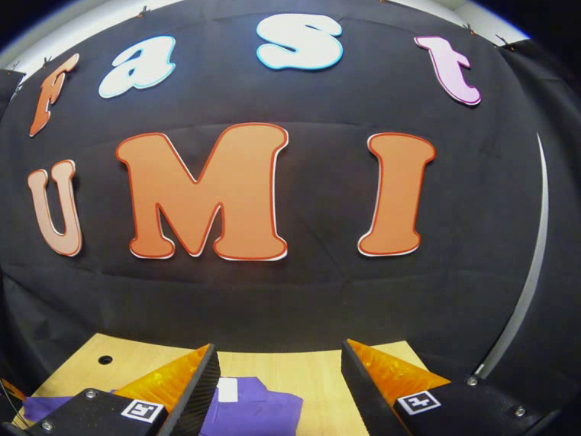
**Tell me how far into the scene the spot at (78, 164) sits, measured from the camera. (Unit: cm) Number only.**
40.1

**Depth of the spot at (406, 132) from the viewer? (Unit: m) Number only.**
0.446

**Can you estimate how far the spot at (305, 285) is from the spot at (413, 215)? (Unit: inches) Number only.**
11.9

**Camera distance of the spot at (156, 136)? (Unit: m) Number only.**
0.406

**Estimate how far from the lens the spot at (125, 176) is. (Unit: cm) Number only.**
42.0

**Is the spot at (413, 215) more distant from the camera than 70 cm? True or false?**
false

